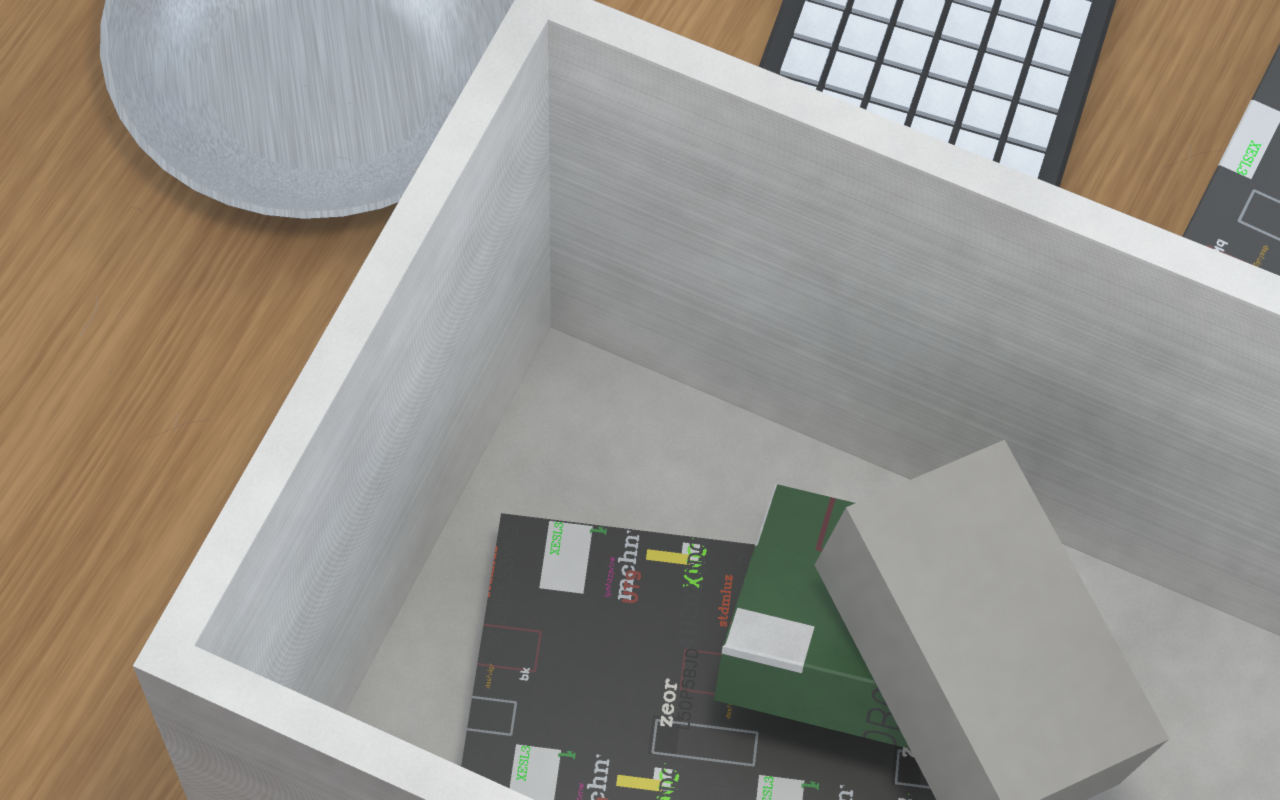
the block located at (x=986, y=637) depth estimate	87.6 cm
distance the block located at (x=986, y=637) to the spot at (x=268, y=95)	40.8 cm
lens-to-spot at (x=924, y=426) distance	101.4 cm
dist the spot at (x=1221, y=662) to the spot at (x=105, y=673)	41.2 cm
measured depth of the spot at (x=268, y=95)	112.2 cm
